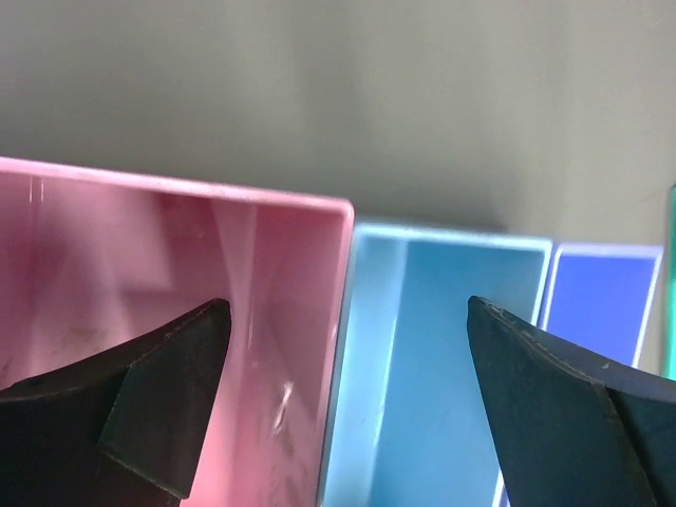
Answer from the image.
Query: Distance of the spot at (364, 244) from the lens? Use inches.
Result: It's 7.0 inches away.
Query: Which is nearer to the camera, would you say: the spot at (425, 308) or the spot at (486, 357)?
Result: The spot at (486, 357) sits closer.
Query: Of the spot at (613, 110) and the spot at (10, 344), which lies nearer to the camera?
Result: The spot at (10, 344) is the nearer one.
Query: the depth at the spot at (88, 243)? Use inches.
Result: 5.1 inches.
